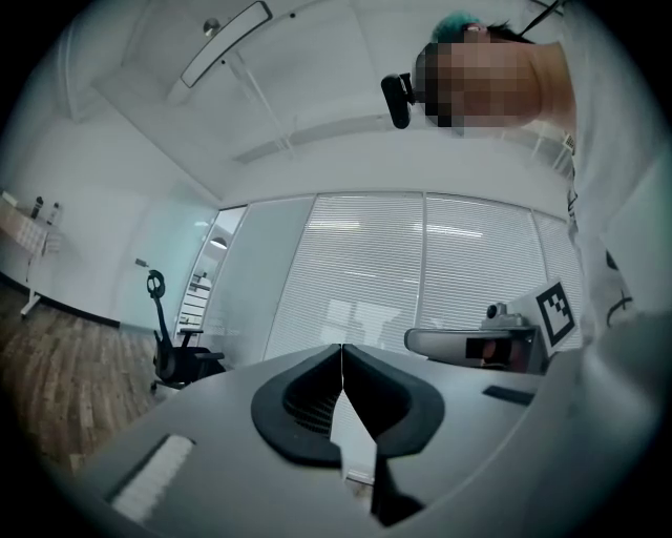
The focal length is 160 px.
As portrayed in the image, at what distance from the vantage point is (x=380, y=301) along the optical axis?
1096 mm

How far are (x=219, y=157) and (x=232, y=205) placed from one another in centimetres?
116.9

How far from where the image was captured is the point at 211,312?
161.0cm

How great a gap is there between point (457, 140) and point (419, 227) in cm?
141.9

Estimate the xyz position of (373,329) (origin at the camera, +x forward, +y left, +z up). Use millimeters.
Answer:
(1041, -251, -427)

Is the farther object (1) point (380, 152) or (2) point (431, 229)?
(1) point (380, 152)

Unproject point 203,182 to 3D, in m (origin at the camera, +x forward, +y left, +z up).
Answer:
(2.086, 2.351, 1.508)

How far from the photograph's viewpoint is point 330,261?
4.389 feet

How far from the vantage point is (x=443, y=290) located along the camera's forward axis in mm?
982

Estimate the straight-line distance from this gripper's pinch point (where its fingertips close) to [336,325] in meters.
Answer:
1.085

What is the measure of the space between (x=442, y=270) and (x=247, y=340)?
70.28 inches

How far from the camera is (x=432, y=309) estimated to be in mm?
968

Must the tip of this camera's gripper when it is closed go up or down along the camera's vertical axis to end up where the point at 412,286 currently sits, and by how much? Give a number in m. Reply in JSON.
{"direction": "down", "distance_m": 0.078}

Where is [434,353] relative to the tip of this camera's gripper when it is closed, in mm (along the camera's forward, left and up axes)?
(22, -89, -32)

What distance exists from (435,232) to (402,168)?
81.2 centimetres

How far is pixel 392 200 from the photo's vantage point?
53.47 inches

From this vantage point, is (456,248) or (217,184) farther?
(217,184)

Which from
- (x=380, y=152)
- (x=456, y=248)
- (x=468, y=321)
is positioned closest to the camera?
(x=468, y=321)

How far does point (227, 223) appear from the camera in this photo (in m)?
2.588

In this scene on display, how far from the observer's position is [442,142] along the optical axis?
135.9 centimetres

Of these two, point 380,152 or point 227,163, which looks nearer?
point 380,152

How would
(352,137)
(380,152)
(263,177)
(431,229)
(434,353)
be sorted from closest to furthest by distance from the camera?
(434,353), (431,229), (380,152), (352,137), (263,177)

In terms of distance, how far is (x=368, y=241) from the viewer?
1.291m

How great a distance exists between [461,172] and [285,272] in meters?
1.999

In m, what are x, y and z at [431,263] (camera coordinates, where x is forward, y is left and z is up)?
(1.070, -0.695, 0.035)

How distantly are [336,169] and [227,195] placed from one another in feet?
7.264

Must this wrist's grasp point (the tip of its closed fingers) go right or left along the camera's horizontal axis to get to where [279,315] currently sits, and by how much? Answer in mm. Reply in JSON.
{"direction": "left", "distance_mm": 506}
